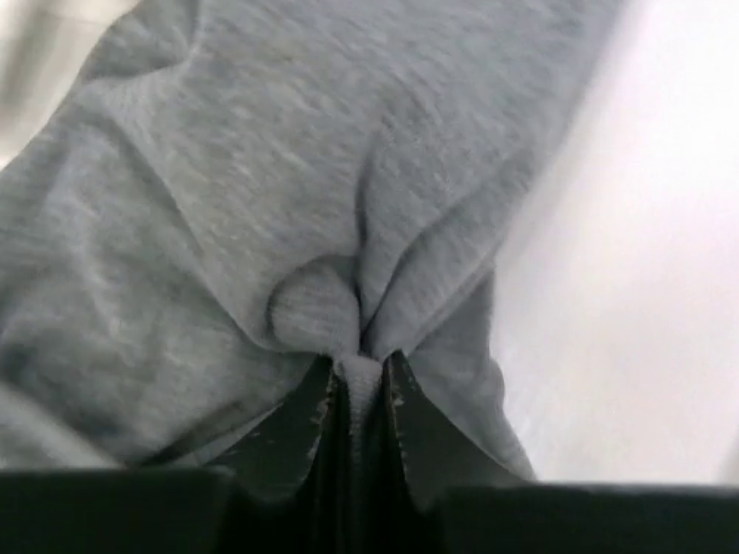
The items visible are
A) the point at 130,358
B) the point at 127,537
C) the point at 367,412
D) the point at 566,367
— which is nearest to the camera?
the point at 127,537

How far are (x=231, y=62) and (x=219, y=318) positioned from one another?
57mm

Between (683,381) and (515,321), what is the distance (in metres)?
0.06

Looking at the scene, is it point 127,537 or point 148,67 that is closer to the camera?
point 127,537

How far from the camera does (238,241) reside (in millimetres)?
126

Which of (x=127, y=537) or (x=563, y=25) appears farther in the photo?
(x=563, y=25)

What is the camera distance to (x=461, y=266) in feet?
0.44

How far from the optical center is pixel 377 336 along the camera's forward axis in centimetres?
13.5

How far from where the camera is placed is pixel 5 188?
0.14m

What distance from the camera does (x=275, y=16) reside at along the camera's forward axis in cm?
12.2

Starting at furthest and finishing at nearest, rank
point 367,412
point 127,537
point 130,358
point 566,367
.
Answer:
1. point 566,367
2. point 130,358
3. point 367,412
4. point 127,537

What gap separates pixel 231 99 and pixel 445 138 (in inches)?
1.82

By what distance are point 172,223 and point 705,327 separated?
151 mm

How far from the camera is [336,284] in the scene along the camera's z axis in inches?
5.23

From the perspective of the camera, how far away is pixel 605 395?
16.5 cm

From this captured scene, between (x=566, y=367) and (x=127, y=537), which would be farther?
(x=566, y=367)

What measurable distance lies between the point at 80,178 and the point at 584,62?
121 millimetres

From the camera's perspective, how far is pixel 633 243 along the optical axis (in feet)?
0.54

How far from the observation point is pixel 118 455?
0.14 meters

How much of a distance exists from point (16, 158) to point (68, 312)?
3.9 cm

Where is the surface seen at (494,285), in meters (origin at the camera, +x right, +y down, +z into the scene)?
(0.034, 0.002, 0.159)

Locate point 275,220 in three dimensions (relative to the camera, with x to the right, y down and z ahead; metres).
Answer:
(-0.020, -0.012, 0.124)

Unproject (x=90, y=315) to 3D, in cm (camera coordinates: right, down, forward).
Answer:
(-6.6, 0.9, 13.7)
